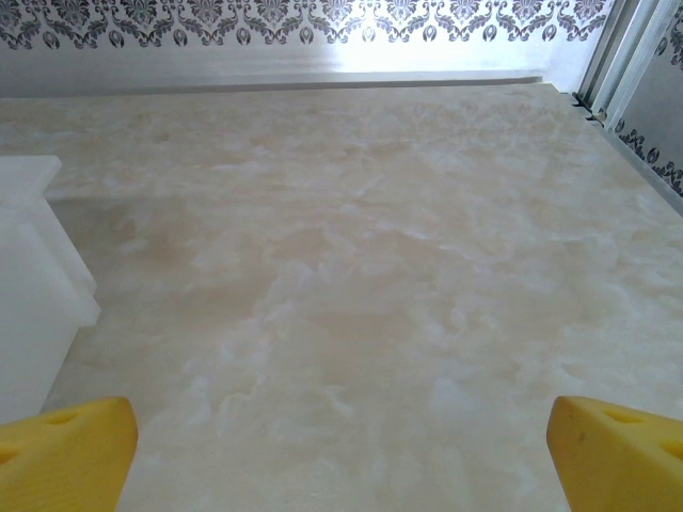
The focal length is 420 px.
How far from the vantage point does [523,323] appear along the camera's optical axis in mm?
217

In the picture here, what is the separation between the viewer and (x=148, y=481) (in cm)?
16.3

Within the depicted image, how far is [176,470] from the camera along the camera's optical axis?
166 millimetres

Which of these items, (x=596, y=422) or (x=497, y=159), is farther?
(x=497, y=159)

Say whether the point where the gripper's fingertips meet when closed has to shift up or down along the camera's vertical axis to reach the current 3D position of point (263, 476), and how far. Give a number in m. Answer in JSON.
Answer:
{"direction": "down", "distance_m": 0.050}

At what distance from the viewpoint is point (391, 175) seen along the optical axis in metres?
0.309

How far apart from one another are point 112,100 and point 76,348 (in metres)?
0.283

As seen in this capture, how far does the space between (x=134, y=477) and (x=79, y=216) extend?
0.606ft

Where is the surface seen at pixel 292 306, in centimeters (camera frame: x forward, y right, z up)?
(22.4, -2.6, -2.5)

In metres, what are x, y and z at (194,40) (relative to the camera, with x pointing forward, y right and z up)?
(0.394, -0.139, 0.209)

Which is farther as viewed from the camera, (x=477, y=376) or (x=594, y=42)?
(x=594, y=42)

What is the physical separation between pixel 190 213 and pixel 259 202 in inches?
1.81

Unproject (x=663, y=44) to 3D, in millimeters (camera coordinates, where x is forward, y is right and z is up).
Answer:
(382, 295, 198)

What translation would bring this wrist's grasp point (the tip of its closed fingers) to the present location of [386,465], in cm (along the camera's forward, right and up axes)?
(7.5, 1.8, -4.7)

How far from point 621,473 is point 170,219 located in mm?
266

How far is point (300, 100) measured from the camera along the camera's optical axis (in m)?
0.392

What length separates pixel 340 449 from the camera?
0.173 meters

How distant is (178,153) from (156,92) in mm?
137

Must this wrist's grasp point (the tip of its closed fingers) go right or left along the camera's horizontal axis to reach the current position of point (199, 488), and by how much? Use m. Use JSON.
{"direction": "left", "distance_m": 0.056}

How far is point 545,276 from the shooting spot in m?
0.240

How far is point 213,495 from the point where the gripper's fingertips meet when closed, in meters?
0.100

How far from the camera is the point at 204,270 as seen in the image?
9.52 inches

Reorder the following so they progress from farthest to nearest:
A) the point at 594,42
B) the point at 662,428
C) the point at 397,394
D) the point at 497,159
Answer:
the point at 594,42, the point at 497,159, the point at 397,394, the point at 662,428

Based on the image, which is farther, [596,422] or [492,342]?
[492,342]

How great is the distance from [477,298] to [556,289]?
0.152ft

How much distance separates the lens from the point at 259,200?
0.947ft

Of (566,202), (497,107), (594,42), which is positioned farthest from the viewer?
(594,42)
